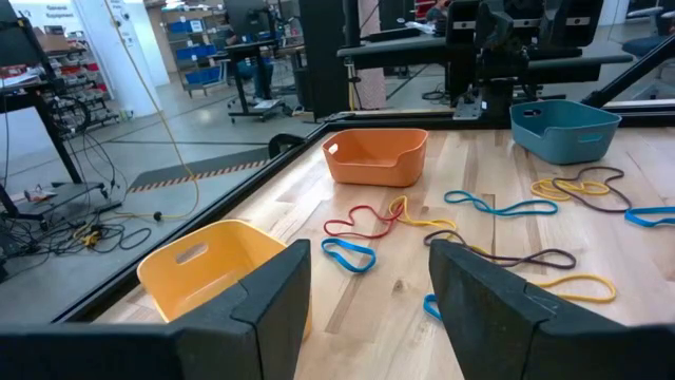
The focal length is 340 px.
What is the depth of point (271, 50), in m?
4.514
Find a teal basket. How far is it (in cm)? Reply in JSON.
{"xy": [563, 130], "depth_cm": 46.5}
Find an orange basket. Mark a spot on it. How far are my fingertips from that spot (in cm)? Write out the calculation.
Where the fingertips would meet: at (372, 252), depth ≈ 11.0 cm
Orange basket: at (373, 156), depth ≈ 59.2 cm
Ahead = object depth − fingertip depth = 59.2 − 11.0 = 48.2 cm
Right of the fingertips ≈ 4.8 cm
Down from the fingertips ≈ -8.2 cm
Straight-line distance = √(ahead² + right² + down²) = √(48.2² + 4.8² + (-8.2)²) = 49.1 cm
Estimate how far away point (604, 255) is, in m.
0.319
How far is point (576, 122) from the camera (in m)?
0.559
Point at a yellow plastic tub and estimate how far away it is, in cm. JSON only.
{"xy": [195, 267], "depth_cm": 34.3}
